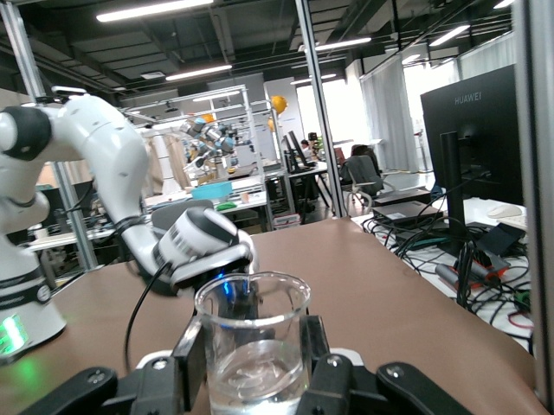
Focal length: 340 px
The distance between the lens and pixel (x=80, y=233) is one thousand four hundred fifty-five millimetres.
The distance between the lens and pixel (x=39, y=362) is seven hundred sixty-three millimetres.
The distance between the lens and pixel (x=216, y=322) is one hundred thirty millimetres.
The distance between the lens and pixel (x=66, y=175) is one thousand three hundred ninety-five millimetres.
